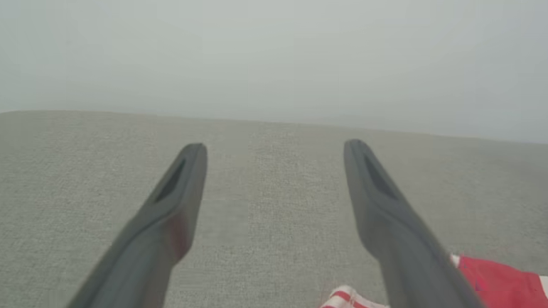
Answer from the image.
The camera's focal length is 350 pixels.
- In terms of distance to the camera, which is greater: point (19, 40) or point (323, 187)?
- I think point (19, 40).
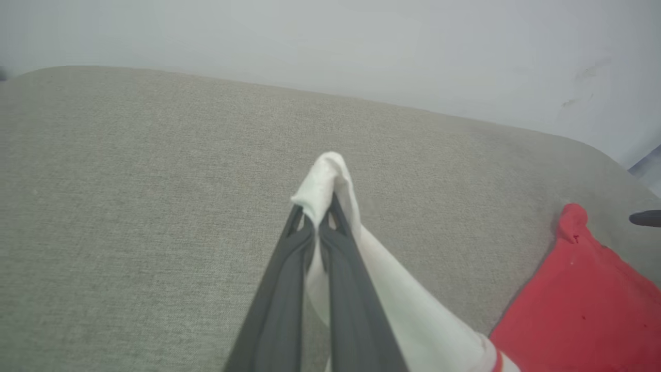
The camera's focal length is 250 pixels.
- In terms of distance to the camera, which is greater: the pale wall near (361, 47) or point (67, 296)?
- I think the pale wall near (361, 47).
